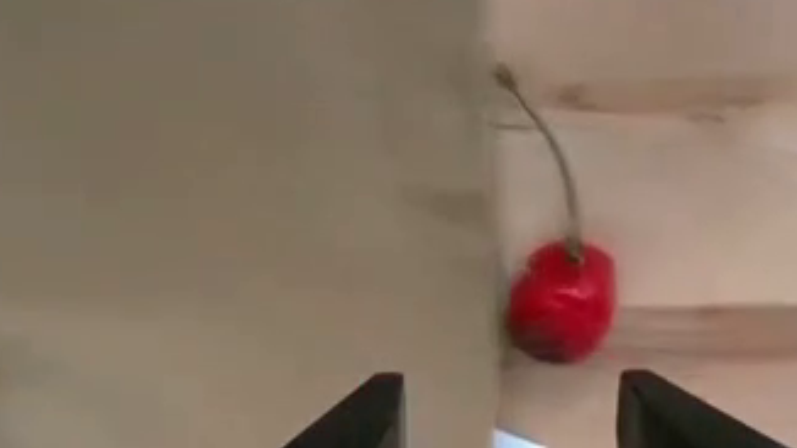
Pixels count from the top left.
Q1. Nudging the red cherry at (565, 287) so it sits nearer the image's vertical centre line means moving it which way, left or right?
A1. left

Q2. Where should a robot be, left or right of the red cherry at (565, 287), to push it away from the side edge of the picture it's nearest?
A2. right

